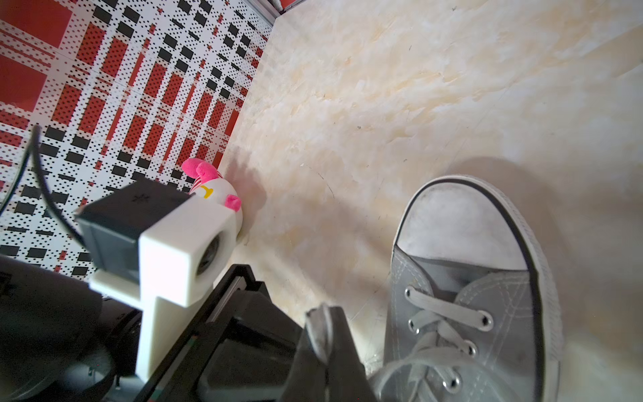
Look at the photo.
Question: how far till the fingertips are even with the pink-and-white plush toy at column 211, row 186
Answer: Estimated 27.0 cm.

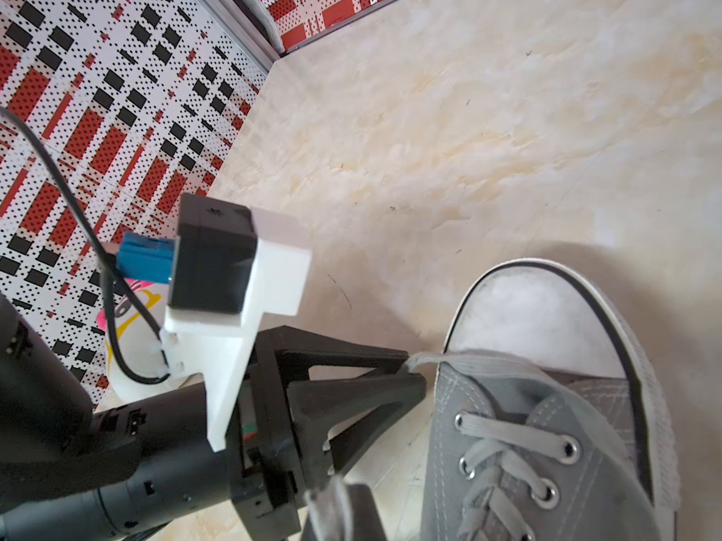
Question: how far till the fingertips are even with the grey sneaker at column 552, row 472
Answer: Estimated 3.3 cm.

